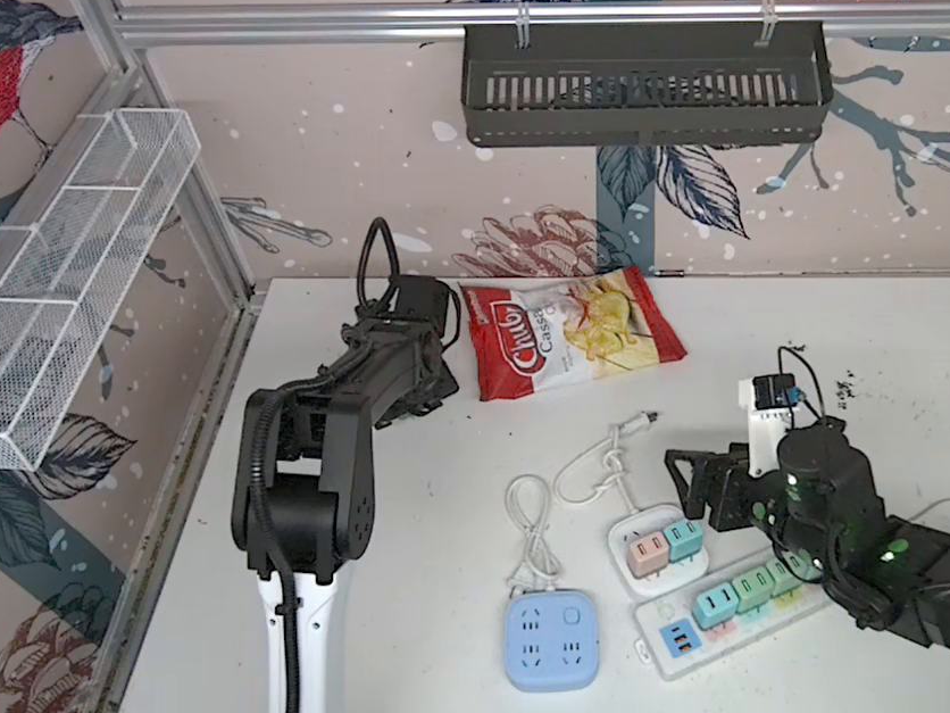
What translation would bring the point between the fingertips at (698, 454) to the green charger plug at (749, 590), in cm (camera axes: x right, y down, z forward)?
5.3, 14.0, 0.2
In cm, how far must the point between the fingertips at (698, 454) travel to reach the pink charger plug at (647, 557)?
12.7
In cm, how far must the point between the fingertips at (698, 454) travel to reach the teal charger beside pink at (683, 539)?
10.4
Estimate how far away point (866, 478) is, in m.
0.639
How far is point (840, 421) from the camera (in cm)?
68.2
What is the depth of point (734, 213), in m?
1.200
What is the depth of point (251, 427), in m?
0.629
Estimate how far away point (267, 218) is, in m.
1.194
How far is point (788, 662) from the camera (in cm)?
87.6
